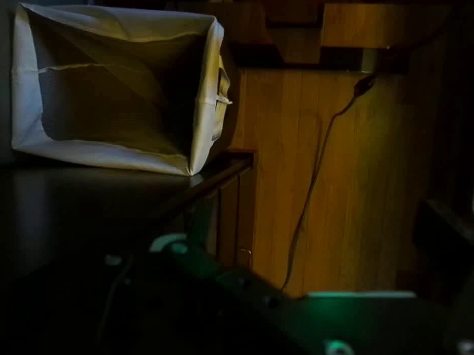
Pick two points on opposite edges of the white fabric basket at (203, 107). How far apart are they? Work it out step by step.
Physical size ≈ 47.6 cm
Opposite edges: (11, 81), (227, 97)
Size in the image = √((227 − 11)² + (97 − 81)²) = 217 px
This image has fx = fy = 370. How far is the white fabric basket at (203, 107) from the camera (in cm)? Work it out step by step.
Distance from the camera = focal length × physical size ÷ size in the image = 370 × 47.6 ÷ 217 = 81.2 cm
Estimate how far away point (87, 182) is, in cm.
68.0
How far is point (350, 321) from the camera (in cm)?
8.7
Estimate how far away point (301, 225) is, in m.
1.333
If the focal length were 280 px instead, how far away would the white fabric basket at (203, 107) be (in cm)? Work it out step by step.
Distance from the camera = focal length × physical size ÷ size in the image = 280 × 47.6 ÷ 217 = 61.4 cm
